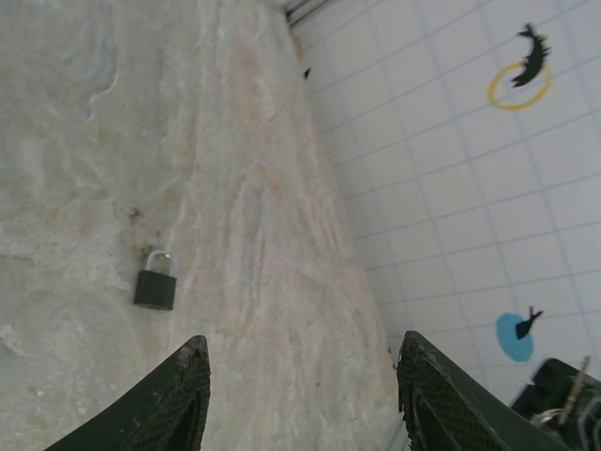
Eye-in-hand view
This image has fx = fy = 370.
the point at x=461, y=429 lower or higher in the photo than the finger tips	lower
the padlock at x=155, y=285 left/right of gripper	left
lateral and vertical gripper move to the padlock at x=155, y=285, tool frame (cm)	left: 12, then down: 11
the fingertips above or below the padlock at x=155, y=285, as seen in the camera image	below
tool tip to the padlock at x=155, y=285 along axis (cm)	17
